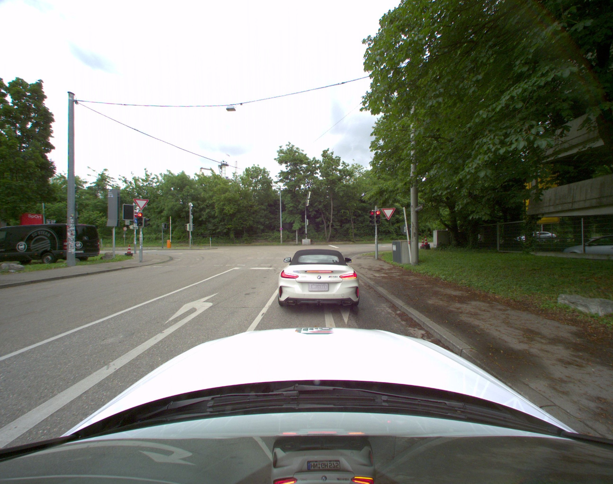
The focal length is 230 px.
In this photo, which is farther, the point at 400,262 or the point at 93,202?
the point at 93,202

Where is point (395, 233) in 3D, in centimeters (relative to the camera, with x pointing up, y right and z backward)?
(133, 1518, -4112)

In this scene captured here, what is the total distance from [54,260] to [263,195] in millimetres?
29085

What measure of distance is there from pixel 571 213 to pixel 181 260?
22.9 metres

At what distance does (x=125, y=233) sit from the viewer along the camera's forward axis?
41.9 m

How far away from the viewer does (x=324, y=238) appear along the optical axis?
136 feet

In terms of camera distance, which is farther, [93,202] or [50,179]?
[93,202]

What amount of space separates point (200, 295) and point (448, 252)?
15.1 meters

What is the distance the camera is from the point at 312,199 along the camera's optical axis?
39.7m

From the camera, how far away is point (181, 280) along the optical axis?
863cm

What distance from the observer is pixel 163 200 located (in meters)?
41.0

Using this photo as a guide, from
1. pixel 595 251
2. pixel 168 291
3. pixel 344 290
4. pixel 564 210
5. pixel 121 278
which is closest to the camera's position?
pixel 344 290

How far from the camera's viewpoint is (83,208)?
4611 centimetres

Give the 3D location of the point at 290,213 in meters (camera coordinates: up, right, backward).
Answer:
(4.75, -3.64, -41.60)

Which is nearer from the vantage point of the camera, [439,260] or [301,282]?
[301,282]

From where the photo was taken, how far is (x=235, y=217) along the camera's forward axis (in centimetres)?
3842

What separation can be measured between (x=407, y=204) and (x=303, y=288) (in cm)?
4103

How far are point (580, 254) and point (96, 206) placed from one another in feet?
202

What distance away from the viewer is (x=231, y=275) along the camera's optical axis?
987cm

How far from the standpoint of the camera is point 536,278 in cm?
626

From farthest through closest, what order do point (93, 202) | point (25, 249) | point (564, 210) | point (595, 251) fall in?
point (93, 202)
point (25, 249)
point (564, 210)
point (595, 251)

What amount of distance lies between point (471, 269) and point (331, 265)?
666cm

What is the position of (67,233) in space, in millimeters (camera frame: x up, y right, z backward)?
(350, -12670, -11939)
